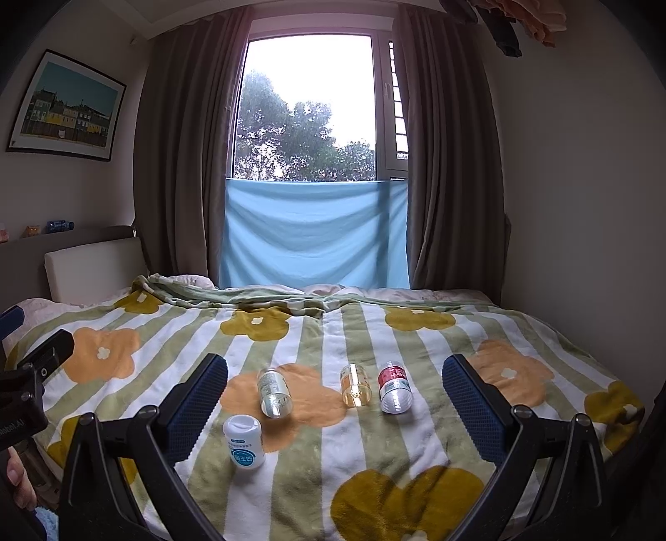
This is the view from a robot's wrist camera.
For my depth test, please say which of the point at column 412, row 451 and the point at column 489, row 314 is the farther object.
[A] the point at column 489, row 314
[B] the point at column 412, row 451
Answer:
A
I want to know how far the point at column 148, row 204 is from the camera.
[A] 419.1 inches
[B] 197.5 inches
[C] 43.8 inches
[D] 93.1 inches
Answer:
C
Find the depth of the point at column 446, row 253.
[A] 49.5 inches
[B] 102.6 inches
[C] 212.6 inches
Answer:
A
